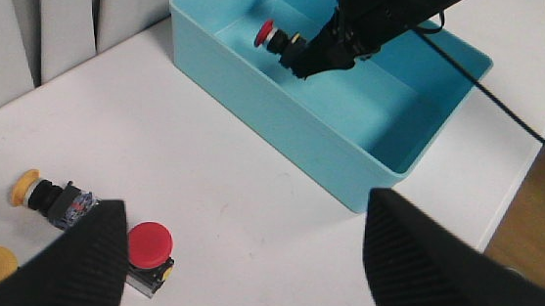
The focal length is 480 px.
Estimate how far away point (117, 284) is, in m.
0.101
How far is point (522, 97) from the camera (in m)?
0.695
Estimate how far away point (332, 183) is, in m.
0.516
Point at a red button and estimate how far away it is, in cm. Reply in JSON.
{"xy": [149, 238], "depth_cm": 38.9}
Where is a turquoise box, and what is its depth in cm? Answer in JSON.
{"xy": [355, 127], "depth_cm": 59.3}
